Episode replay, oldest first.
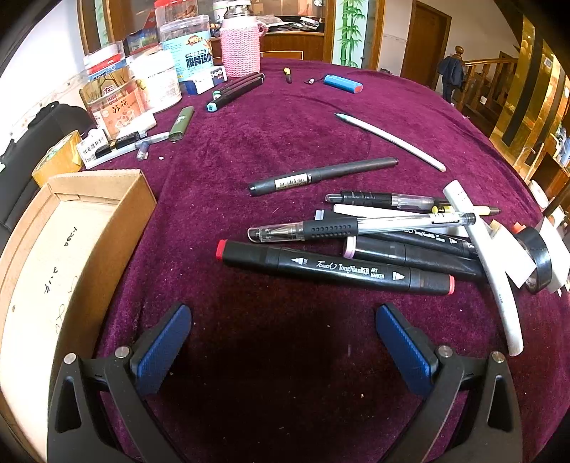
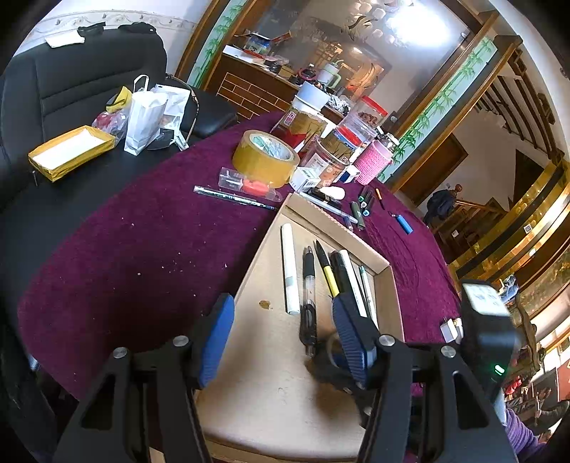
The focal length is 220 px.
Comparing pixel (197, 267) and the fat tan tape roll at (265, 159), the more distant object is the fat tan tape roll at (265, 159).
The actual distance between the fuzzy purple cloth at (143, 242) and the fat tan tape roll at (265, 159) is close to 21.2 cm.
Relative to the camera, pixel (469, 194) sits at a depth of 369.0 cm.
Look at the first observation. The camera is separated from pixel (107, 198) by 14.3 cm.
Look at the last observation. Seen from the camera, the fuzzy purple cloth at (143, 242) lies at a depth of 17.8 cm.
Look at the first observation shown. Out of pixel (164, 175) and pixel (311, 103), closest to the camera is pixel (164, 175).
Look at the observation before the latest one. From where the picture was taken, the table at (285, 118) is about 23.6 cm away.
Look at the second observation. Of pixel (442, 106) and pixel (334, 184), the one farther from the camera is pixel (442, 106).
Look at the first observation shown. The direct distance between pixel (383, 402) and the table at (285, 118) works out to 28.3 cm.
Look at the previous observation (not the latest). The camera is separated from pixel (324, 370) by 9.5 cm.
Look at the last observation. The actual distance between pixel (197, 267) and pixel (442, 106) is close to 170.8 cm.
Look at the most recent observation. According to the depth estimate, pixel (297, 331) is 20.3 cm from the camera.
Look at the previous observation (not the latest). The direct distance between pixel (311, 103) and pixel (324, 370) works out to 31.5 cm.
